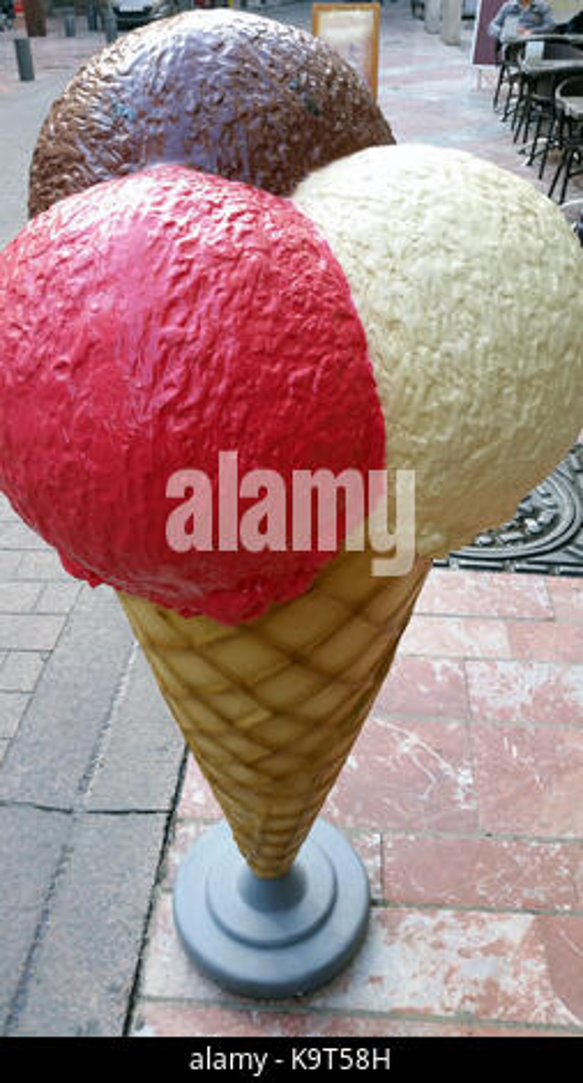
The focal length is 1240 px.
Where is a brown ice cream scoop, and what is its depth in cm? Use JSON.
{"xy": [206, 107], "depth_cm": 158.5}
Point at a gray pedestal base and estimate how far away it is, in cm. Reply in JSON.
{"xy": [273, 913], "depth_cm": 284.6}
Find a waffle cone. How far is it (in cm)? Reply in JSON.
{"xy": [279, 694], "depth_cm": 194.6}
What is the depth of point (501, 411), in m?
1.566
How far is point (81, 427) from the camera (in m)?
1.469
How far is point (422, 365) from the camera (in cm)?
152.9
